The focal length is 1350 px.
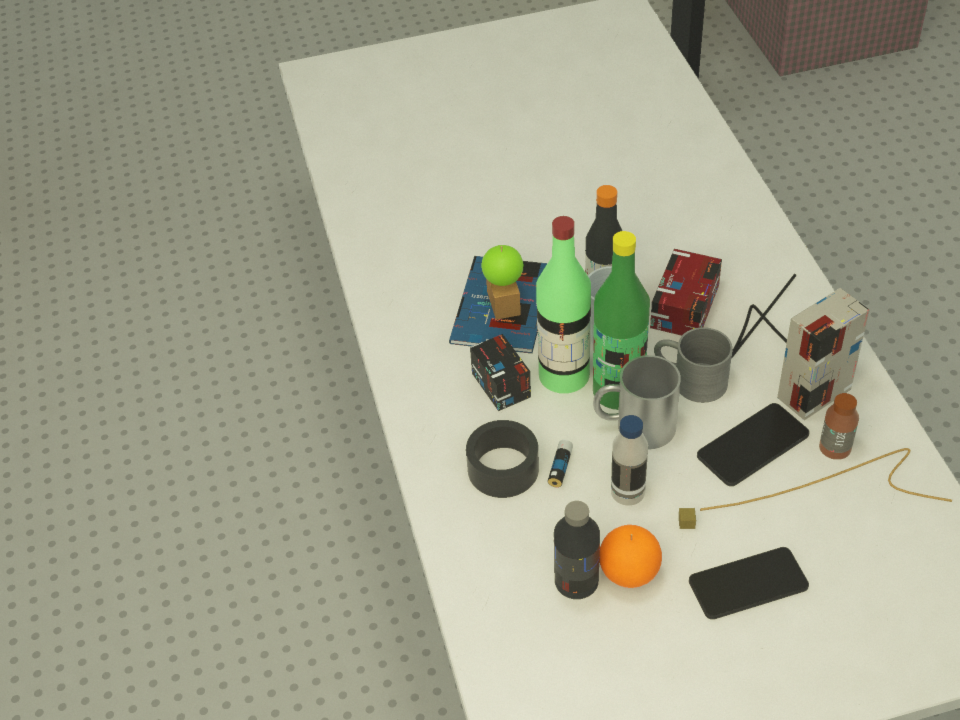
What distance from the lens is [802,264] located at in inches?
84.35

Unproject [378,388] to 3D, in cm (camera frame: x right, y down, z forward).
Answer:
(-15.1, 4.2, 201.1)

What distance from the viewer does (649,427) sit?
1.872 m

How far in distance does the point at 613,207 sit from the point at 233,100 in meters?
1.833

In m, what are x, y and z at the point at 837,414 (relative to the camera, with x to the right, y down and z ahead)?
(0.483, 0.074, 1.826)

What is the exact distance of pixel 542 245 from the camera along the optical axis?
7.225ft

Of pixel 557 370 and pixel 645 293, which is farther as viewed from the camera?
pixel 557 370

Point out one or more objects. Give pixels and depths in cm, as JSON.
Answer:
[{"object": "bottle", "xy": [619, 319], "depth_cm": 182.2}]

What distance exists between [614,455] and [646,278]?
17.49 inches

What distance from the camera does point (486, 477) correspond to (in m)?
1.838

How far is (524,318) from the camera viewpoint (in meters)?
2.079

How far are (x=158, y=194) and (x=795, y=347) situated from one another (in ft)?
6.228

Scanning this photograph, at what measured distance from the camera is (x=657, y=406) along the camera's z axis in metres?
1.840

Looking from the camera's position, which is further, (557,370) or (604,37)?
(604,37)

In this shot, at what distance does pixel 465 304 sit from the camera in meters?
2.106

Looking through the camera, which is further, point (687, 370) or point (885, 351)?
point (885, 351)

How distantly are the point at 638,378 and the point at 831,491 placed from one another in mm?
306

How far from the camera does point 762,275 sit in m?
2.130
